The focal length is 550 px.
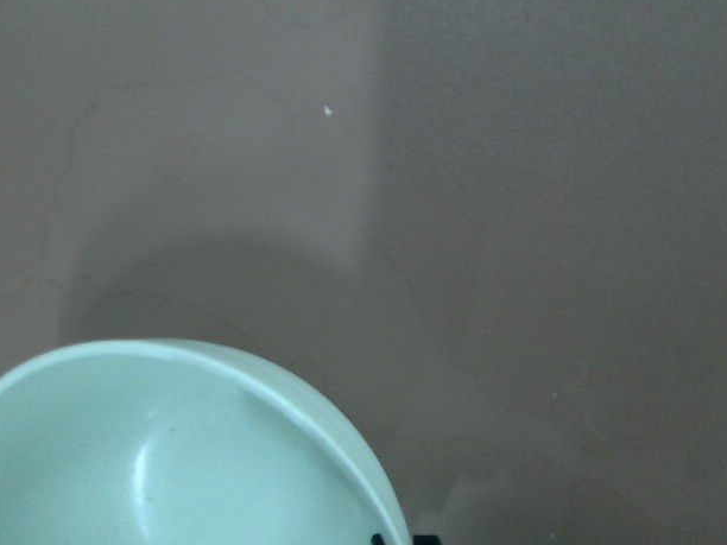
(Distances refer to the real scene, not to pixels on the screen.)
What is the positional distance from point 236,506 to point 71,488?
0.05 m

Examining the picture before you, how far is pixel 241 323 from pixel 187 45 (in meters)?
0.09

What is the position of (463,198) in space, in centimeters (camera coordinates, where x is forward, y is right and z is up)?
(16.8, 3.1, 2.3)

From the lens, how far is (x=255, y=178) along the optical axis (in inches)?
7.02

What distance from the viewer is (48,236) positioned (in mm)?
193

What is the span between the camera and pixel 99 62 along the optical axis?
0.18 m

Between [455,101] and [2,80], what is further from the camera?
[2,80]

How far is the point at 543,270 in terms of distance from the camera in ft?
0.55

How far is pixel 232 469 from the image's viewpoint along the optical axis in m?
0.18

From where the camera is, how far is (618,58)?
6.18 inches

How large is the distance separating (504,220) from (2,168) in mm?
175

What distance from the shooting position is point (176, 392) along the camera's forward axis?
18.0 cm

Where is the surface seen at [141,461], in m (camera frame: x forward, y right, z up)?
(0.184, -0.075, -0.064)

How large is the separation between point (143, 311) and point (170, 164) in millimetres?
52

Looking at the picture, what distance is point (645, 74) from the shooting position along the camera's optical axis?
156 millimetres

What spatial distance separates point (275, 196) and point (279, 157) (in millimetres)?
13

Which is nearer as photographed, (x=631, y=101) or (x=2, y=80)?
(x=631, y=101)

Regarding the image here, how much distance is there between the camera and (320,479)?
0.18 meters

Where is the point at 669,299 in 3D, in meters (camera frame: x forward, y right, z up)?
(0.162, 0.090, -0.008)

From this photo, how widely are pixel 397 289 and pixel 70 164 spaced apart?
121 mm
